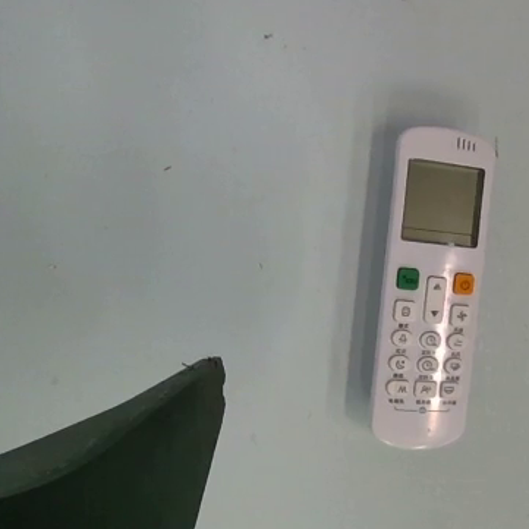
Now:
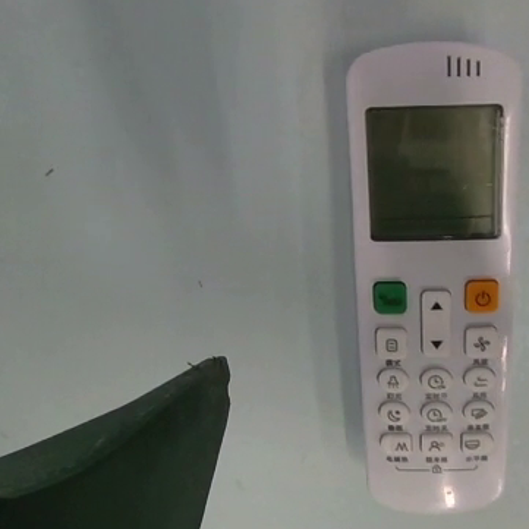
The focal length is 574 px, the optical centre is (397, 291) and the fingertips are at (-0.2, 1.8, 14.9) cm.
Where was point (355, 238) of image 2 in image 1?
[390, 237]
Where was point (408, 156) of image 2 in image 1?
[428, 190]
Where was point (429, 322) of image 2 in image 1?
[430, 297]
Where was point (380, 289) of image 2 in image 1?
[402, 272]
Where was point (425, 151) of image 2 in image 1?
[439, 189]
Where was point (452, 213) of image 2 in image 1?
[450, 229]
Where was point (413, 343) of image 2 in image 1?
[419, 312]
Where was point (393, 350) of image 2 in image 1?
[406, 315]
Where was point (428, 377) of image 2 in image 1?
[426, 337]
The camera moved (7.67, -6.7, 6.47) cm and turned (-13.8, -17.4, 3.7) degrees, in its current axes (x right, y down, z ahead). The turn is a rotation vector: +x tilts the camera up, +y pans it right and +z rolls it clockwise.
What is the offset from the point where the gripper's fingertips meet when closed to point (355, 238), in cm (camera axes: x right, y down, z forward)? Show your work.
In image 1: (390, 237)
Lens distortion: small
Without the rotation = (390, 237) rotated by (13.8, 17.4, -3.7) degrees = (566, 79)
Parallax in x = 566 - 355 = 211 px
Pixels from centre = 566 - 397 = 169 px
Depth = (focal length * move right - pixels from centre * move ahead) / parallax = (574 * 7.67 - 169 * 6.47) / 211 = (4402.58 - 1093.43) / 211 = 3309.15 / 211 = 15.7 cm
Right of the camera = (x - centre x) * depth / focal length = (355 - 397) * 15.7 / 574 = -1.1 cm
Down from the camera = (y - centre y) * depth / focal length = (238 - 291) * 15.7 / 574 = -1.4 cm
From the fingertips = (right, down, depth) - fingertips = (-1.1, -1.4, 15.7) - (-0.2, 1.8, 14.9) = (-0.9, -3.2, 0.8) cm
Between the fingers? no
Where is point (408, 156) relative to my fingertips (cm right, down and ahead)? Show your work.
In image 1: (428, 190)
Lens distortion: small
Without the rotation = (428, 190) rotated by (13.8, 17.4, -3.7) degrees = (610, 16)
Parallax in x = 610 - 408 = 202 px
Pixels from centre = 610 - 397 = 213 px
Depth = (focal length * move right - pixels from centre * move ahead) / parallax = (574 * 7.67 - 213 * 6.47) / 202 = (4402.58 - 1378.11) / 202 = 3024.47 / 202 = 15.0 cm
Right of the camera = (x - centre x) * depth / focal length = (408 - 397) * 15.0 / 574 = 0.3 cm
Down from the camera = (y - centre y) * depth / focal length = (156 - 291) * 15.0 / 574 = -3.5 cm
From the fingertips = (right, down, depth) - fingertips = (0.3, -3.5, 15.0) - (-0.2, 1.8, 14.9) = (0.5, -5.3, 0.1) cm
Between the fingers? no
